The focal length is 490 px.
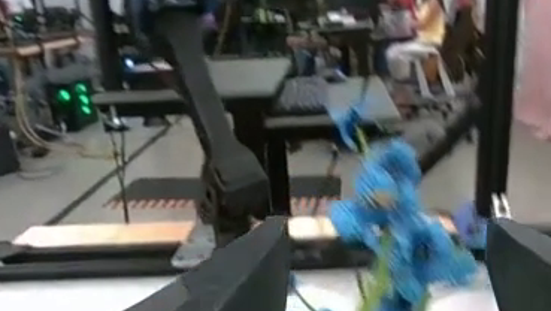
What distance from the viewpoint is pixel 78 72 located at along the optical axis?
5.321 m

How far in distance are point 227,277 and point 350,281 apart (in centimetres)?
59.8

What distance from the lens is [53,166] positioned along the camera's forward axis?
4151 mm

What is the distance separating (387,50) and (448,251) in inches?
147.16

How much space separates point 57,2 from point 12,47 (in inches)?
40.71

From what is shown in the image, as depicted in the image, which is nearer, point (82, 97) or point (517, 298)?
point (517, 298)

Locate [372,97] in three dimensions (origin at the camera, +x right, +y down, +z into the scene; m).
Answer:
(0.294, -0.173, 1.434)

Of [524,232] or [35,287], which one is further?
[35,287]

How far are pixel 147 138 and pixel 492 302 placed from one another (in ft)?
14.531

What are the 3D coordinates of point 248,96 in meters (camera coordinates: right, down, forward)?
(-0.064, -0.152, 1.280)

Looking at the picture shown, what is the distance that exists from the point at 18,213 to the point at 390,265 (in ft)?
11.635

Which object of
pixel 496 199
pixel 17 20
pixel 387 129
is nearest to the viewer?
pixel 496 199

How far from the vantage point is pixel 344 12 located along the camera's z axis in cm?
379.1

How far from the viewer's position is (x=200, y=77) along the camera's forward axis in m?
0.678

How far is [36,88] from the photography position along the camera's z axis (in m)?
4.975

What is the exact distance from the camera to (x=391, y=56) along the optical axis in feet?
12.212

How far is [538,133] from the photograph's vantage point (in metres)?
3.998

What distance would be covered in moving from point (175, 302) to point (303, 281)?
23.99 inches

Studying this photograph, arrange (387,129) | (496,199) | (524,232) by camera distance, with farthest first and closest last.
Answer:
(387,129) > (496,199) > (524,232)

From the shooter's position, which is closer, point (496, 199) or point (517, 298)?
point (517, 298)

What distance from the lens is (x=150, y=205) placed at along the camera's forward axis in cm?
320.0

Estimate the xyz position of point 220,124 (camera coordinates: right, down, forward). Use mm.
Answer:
(-71, -41, 666)

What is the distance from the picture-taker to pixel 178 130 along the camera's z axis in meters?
4.923
